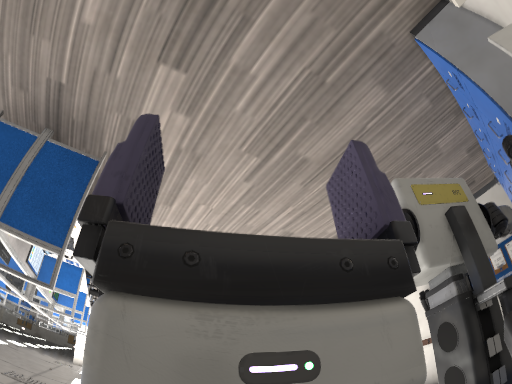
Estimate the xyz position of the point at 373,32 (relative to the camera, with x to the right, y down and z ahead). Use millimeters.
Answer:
(871, -1182, 1481)

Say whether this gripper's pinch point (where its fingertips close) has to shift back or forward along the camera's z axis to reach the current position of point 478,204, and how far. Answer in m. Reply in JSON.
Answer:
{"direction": "forward", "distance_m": 0.438}

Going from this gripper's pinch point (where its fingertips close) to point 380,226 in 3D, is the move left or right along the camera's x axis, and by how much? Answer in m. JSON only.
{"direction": "right", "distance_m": 0.051}

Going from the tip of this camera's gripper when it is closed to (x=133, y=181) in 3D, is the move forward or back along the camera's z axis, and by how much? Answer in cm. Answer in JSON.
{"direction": "back", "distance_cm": 4.6}

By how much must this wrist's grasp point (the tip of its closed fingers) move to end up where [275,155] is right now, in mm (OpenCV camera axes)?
(192, -337, 2330)

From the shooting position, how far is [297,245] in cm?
7.0

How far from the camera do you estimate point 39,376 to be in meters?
2.306

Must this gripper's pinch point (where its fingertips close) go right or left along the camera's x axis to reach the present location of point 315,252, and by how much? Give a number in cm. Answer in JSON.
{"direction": "right", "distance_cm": 1.8}

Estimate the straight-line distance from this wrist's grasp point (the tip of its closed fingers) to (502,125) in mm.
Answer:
1599

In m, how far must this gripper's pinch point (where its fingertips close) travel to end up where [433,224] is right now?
0.609

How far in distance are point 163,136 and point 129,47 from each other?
90.3cm

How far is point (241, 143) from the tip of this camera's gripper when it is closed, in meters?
2.249

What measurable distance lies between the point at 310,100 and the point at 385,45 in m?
0.786

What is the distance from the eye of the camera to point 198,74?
1.773m

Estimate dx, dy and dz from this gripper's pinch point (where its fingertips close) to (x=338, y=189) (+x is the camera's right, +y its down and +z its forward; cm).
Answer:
(4.6, 1.9, 0.3)

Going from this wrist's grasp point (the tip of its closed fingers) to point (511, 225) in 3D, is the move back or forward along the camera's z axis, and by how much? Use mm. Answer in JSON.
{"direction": "forward", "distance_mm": 397}

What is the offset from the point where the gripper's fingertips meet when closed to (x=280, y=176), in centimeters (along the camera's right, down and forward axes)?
(26.3, -14.5, 256.5)

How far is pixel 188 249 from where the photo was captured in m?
0.063

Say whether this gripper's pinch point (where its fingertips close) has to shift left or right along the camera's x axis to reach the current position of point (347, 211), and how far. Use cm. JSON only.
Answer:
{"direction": "right", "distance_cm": 4.7}

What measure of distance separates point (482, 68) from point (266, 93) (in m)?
1.572
